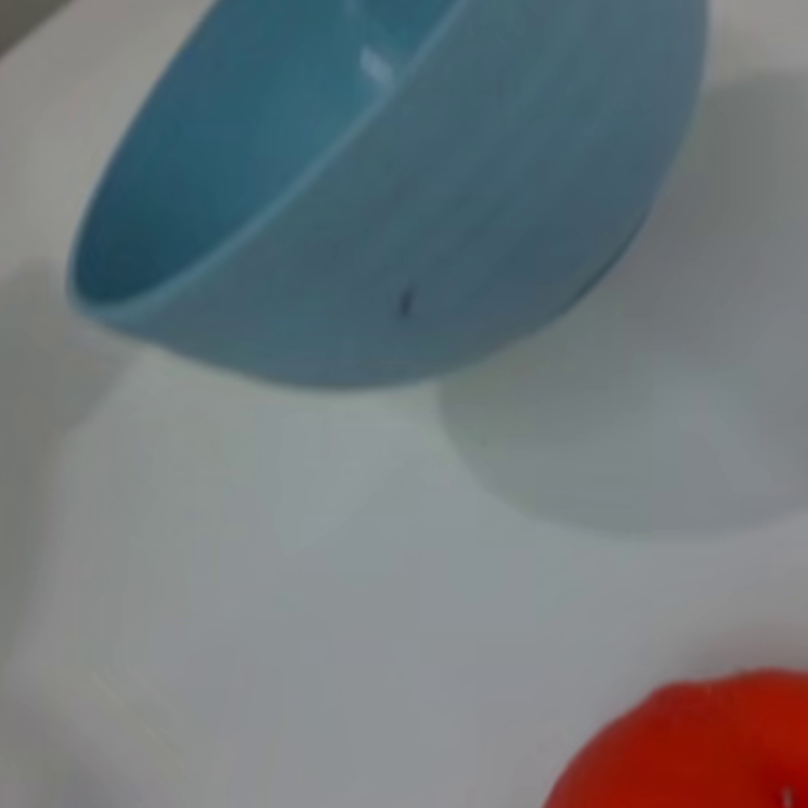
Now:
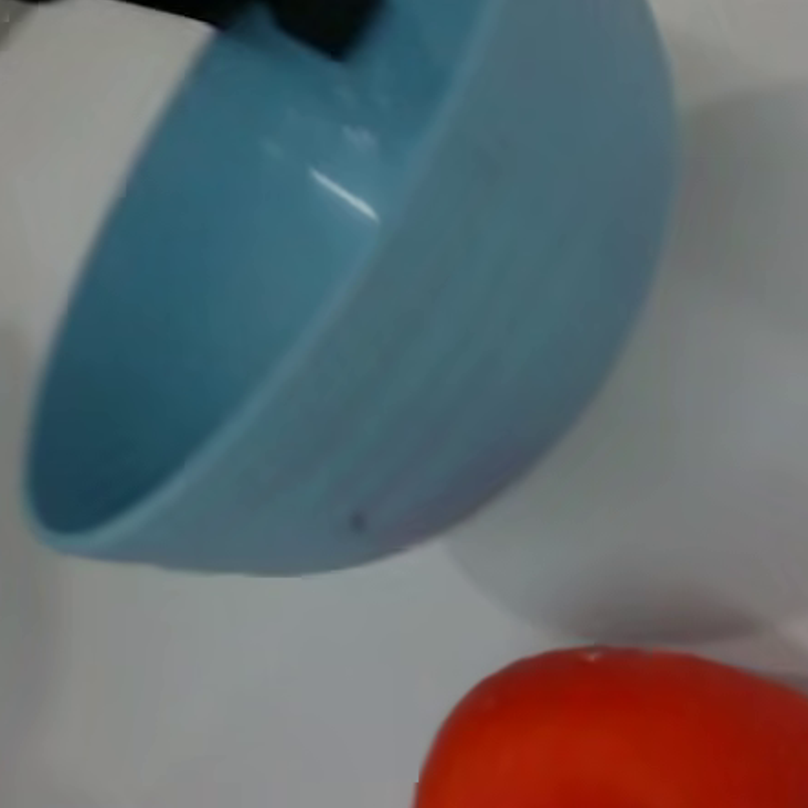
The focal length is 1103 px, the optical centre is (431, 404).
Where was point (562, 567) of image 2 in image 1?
[557, 522]
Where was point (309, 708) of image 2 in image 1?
[291, 635]
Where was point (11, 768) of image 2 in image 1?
out of view
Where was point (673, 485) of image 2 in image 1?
[675, 454]
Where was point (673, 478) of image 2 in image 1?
[676, 447]
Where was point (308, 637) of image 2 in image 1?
[298, 569]
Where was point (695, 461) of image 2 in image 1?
[700, 434]
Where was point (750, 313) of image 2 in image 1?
[769, 303]
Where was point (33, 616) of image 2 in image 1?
[27, 531]
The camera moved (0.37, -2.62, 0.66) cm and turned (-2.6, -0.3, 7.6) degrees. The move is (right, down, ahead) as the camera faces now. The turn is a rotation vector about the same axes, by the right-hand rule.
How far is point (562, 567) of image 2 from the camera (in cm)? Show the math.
Same point in image 1: (557, 522)
Lens distortion: small
With the camera's turn undone = (557, 522) rotated by (2.6, 0.3, -7.6) degrees = (574, 454)
Shift in y = 454 − 567 = -113 px
Pixels from centre = 454 − 404 = 50 px
Depth = (focal length × move down − pixels from centre × move ahead) ÷ shift = (1103 × (-2.62) − 50 × 0.66) ÷ (-113) = (-2889.86 − 33) ÷ (-113) = -2922.86 ÷ (-113) = 25.9 cm
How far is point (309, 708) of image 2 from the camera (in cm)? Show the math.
Same point in image 1: (291, 635)
Lens distortion: small
With the camera's turn undone = (291, 635) rotated by (2.6, 0.3, -7.6) degrees = (326, 599)
Shift in y = 599 − 708 = -109 px
Pixels from centre = 599 − 404 = 195 px
Depth = (focal length × move down − pixels from centre × move ahead) ÷ shift = (1103 × (-2.62) − 195 × 0.66) ÷ (-109) = (-2889.86 − 128.7) ÷ (-109) = -3018.56 ÷ (-109) = 27.7 cm
